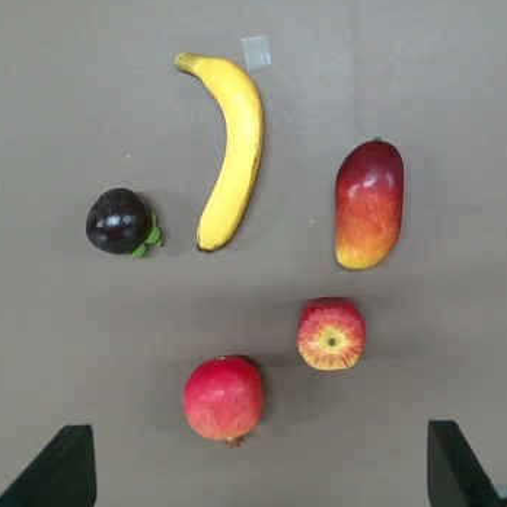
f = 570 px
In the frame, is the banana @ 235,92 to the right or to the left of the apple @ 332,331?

left

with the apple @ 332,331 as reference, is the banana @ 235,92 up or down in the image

up

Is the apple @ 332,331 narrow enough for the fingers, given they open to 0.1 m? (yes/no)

yes

